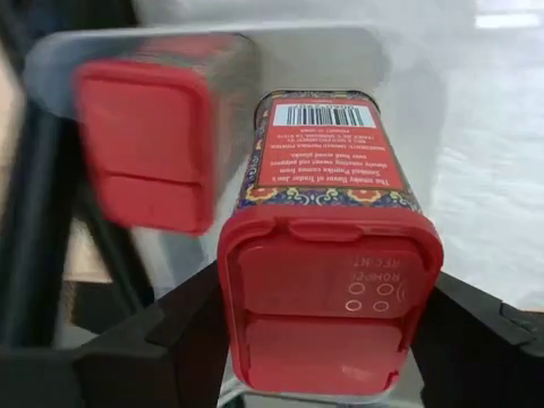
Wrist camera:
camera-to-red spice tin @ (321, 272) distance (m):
0.073
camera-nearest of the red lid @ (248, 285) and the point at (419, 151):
red lid @ (248, 285)
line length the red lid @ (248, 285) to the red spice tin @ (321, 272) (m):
0.015
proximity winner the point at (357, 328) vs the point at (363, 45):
point at (357, 328)
